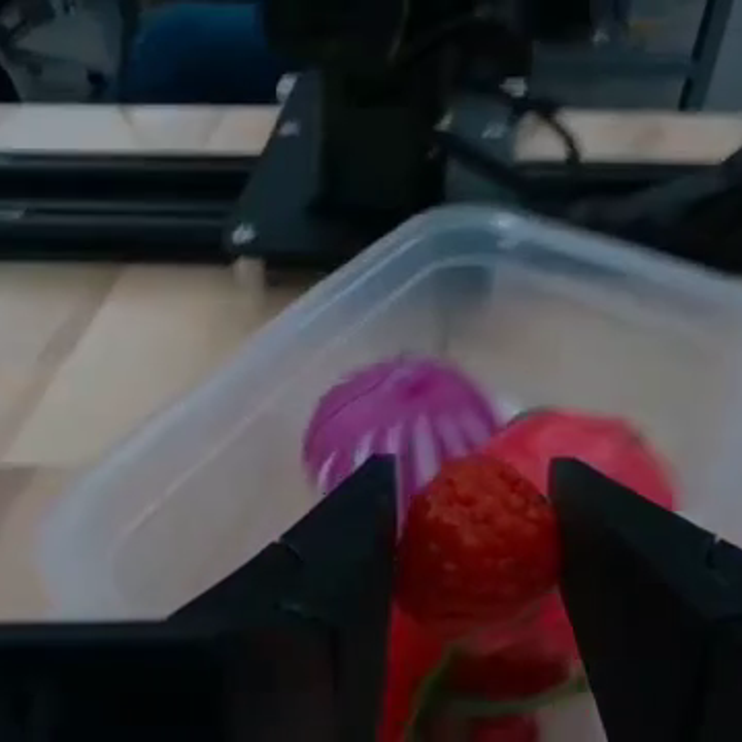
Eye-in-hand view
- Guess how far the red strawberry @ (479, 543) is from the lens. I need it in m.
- 0.092 metres
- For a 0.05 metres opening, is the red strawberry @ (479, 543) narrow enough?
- yes
